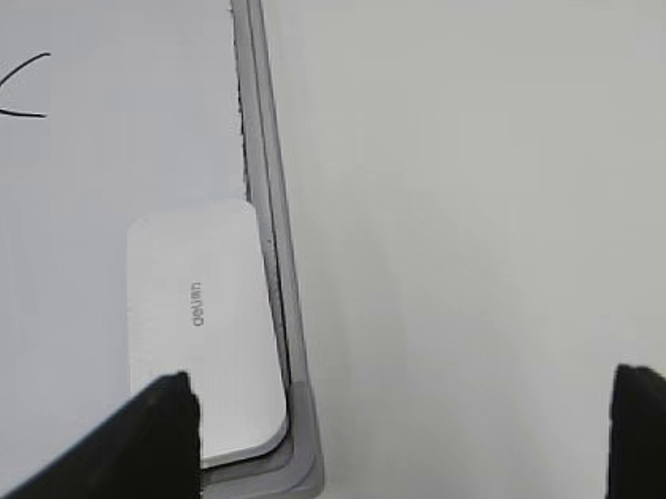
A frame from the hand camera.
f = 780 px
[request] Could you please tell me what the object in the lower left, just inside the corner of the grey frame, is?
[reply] A white rounded block, likely an eraser
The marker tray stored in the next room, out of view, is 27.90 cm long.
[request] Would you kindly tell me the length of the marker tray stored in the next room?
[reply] The marker tray is 27.90 cm long.
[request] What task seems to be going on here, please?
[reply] Possibly wiping a whiteboard
[request] Which direction and how far sideways to align the fingertips with the eraser at (204,329) (cm)? Roughly is fine. Answer in a sentence.
[reply] Measured left/right from the fingertips, the eraser at (204,329) sits 9 cm left.
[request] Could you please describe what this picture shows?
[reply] A white rounded block marked "deli" rests at the corner of a grey-framed whiteboard with black marks on it, beside a plain off-white surface, with dark gripper fingers at the bottom edge.
